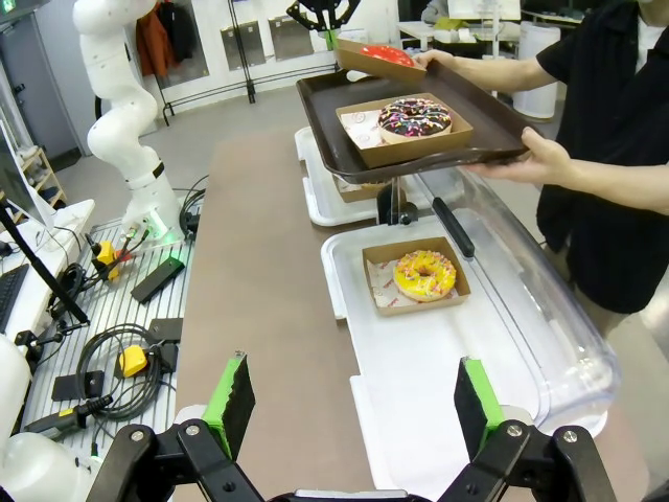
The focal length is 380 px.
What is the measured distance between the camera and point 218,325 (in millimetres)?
587

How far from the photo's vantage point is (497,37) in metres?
2.532

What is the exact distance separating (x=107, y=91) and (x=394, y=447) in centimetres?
92.8

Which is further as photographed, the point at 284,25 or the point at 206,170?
the point at 284,25

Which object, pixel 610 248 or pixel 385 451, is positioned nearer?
pixel 385 451

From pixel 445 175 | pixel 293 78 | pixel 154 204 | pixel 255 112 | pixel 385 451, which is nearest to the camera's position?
pixel 385 451

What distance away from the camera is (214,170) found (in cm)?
97.1

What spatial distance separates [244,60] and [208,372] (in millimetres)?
4102

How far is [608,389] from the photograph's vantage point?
27.8cm

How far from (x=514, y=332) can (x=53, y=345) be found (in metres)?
1.017

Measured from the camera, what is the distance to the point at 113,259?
2.999 ft

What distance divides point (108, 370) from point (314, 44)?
4125mm

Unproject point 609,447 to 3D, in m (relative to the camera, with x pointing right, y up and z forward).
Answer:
(0.351, -0.239, 0.349)

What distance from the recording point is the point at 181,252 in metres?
0.963

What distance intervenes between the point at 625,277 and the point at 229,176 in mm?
911

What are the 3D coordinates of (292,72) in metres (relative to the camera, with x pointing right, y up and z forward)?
(-0.499, 2.169, 4.014)

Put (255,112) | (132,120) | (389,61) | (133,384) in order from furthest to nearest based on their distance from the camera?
(255,112) > (132,120) > (133,384) > (389,61)

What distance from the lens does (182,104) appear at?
13.018ft

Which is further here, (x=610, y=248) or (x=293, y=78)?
(x=293, y=78)

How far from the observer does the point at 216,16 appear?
337.5cm

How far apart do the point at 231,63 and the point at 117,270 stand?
3.673 metres

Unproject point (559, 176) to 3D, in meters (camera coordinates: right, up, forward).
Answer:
(0.265, 0.099, 0.386)

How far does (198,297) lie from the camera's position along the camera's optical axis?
637mm
